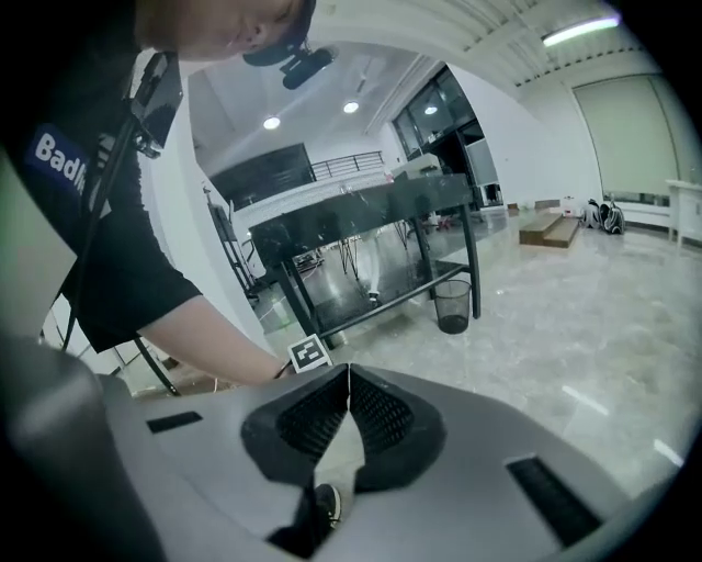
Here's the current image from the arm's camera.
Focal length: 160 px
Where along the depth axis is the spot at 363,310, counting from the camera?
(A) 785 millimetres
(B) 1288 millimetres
(A) 785 millimetres
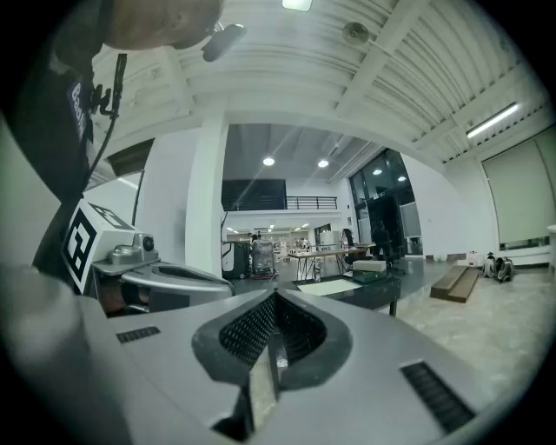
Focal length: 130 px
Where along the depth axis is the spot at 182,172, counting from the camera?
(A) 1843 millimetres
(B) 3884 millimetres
(A) 1843 millimetres
